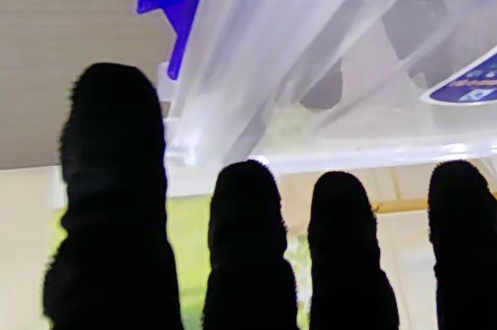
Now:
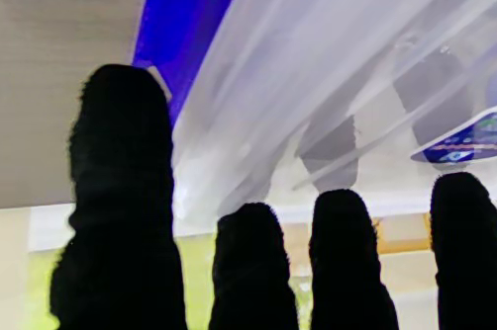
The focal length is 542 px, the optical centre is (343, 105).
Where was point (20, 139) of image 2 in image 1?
[33, 95]
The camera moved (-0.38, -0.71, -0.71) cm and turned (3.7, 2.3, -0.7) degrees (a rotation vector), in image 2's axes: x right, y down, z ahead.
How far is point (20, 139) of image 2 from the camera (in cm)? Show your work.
Match in image 1: (33, 95)
Lens distortion: small
Corrected for the turn = (33, 95) rotated by (-3.7, -2.3, 0.7) degrees = (3, 126)
Disparity in x = 3 - 20 = -17 px
Pixels from centre = 3 - 343 = -340 px
Depth = (focal length * move right - pixels from centre * move ahead) / disparity = (542 * (-0.38) - (-340) * (-0.71)) / (-17) = (-205.96 - 241.4) / (-17) = -447.36 / (-17) = 26.3 cm
